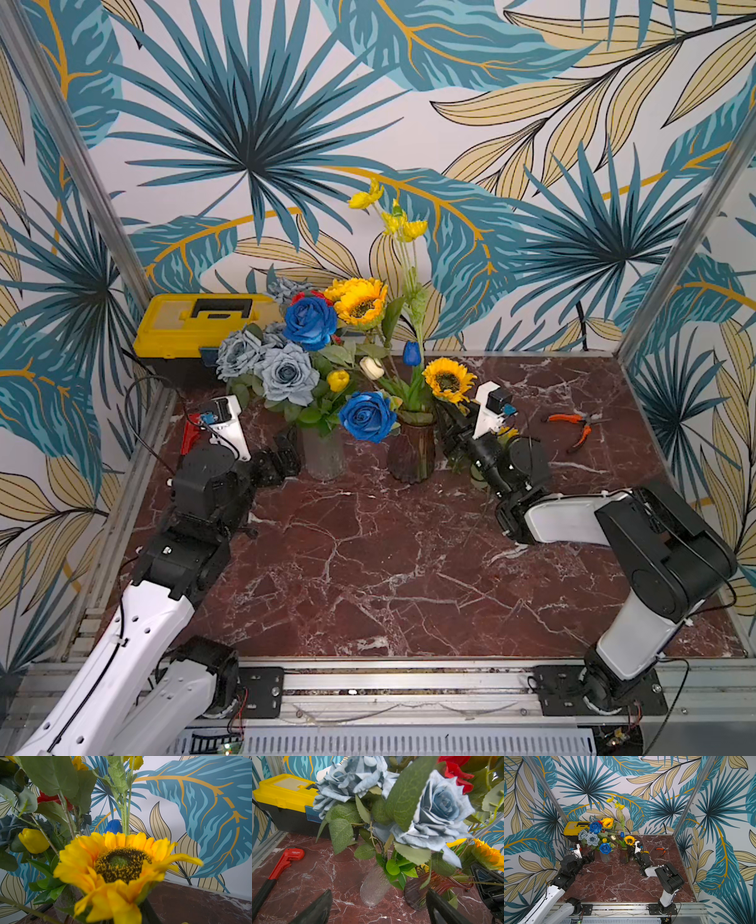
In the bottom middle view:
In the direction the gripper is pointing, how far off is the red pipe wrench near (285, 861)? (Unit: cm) Around 18.8 cm
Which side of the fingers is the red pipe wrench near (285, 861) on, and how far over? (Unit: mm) Left by 314 mm
